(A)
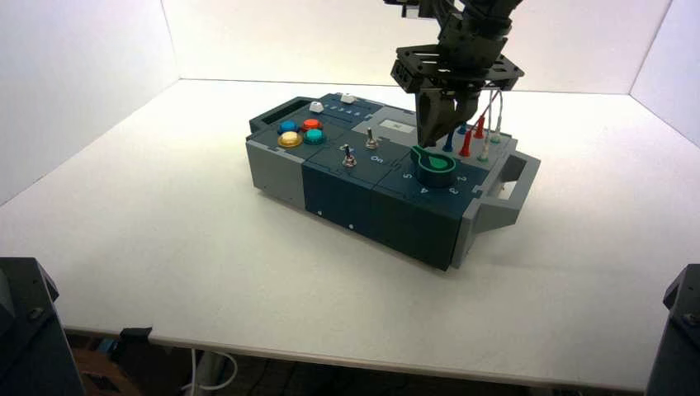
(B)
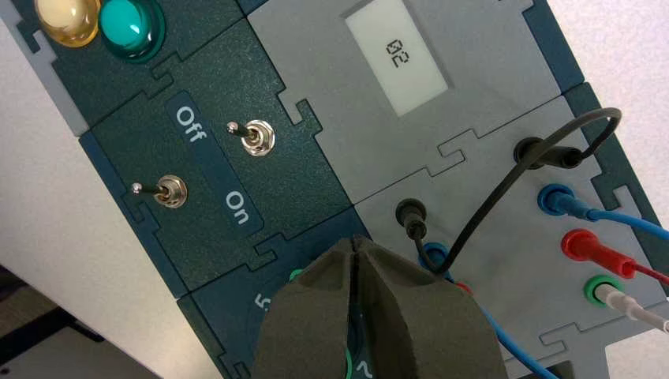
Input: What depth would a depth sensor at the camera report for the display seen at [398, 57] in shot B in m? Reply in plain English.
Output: That's 0.148 m.
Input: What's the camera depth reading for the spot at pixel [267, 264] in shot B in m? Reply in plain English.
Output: I'd estimate 0.170 m.
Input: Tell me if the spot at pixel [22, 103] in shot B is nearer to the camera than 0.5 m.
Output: yes
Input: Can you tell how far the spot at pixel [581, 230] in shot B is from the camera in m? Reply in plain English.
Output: Close to 0.144 m.
